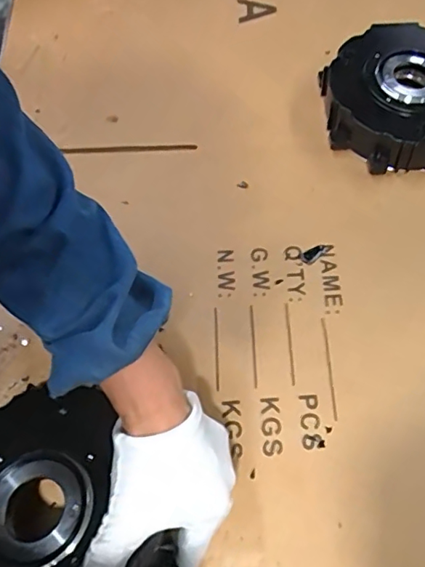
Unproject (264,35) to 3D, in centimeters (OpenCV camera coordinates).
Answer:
(6.6, -29.9, 63.5)

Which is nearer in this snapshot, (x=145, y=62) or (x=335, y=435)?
(x=335, y=435)

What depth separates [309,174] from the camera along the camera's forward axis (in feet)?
1.780

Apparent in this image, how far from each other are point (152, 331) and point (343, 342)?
197 mm

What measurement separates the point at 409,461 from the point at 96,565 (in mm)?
243

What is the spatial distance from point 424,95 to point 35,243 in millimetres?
411

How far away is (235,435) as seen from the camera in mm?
428

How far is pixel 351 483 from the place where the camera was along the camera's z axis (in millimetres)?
401

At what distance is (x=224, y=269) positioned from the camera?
50.2cm

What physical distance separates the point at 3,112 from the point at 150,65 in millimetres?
344

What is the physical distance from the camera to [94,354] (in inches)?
12.74

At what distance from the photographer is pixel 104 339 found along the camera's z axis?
1.054ft

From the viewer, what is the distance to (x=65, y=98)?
605mm

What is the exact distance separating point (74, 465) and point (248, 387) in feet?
0.486

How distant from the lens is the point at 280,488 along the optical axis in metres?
0.405

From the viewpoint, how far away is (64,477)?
37.0cm

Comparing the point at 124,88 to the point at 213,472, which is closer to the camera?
the point at 213,472

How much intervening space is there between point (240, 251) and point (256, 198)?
0.066 m

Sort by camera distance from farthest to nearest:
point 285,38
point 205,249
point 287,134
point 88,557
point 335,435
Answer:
point 285,38 → point 287,134 → point 205,249 → point 335,435 → point 88,557

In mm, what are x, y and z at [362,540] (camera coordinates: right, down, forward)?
(115, 197, 382)

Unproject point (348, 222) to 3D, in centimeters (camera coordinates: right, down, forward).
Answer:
(13.7, -6.0, 50.8)

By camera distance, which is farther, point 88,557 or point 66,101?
point 66,101

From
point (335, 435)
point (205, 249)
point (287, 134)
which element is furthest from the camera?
point (287, 134)
